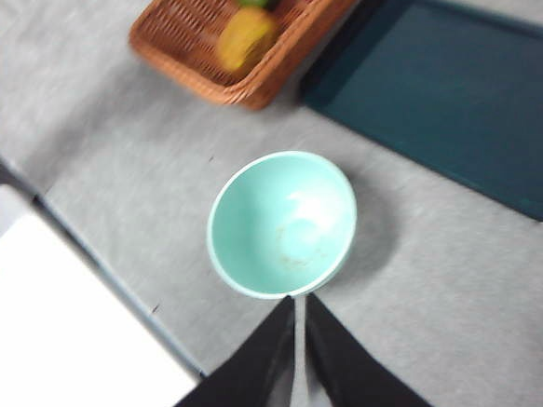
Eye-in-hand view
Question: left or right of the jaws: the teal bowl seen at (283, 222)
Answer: left

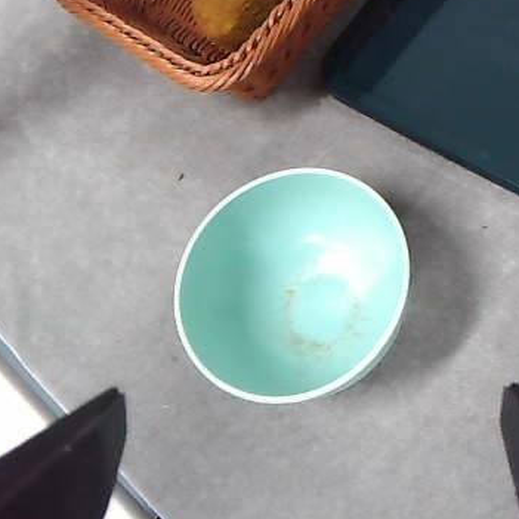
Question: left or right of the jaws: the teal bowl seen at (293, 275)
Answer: left

